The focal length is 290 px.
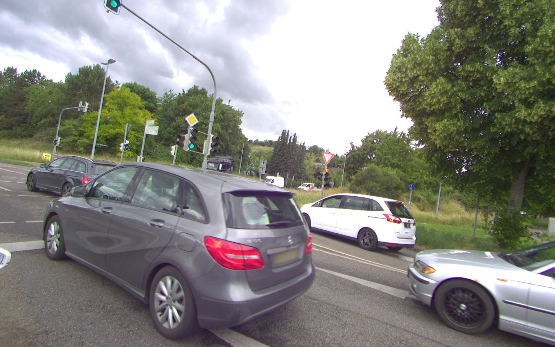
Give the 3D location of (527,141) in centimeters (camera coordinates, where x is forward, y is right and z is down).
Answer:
(935, 817, -126)

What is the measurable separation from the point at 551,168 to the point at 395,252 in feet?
19.2

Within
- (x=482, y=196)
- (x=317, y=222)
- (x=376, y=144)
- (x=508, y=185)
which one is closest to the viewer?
(x=317, y=222)

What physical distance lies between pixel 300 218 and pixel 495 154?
11.2 m

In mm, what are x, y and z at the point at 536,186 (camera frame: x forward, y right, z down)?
(10340, 9335, 183)

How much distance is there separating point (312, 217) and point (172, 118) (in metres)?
59.1

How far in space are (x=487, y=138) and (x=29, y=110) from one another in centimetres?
6701

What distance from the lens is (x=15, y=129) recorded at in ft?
176

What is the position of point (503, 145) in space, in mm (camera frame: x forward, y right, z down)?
(9573, 7546, -1155)

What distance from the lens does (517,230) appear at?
10.1 m

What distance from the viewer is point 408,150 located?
33.6 meters

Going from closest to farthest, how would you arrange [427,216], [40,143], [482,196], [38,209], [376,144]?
[38,209] < [482,196] < [427,216] < [376,144] < [40,143]

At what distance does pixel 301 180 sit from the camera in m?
79.4

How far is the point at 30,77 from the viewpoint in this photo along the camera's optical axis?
180 ft

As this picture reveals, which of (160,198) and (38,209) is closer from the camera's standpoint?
(160,198)

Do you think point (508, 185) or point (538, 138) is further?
point (508, 185)

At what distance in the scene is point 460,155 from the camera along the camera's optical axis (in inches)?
432

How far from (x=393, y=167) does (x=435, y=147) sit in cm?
2309

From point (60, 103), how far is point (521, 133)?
2297 inches

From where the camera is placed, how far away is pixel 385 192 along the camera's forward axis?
2602cm

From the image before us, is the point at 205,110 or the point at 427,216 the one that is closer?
the point at 427,216

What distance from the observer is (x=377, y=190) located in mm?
25528

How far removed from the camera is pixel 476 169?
10197 mm
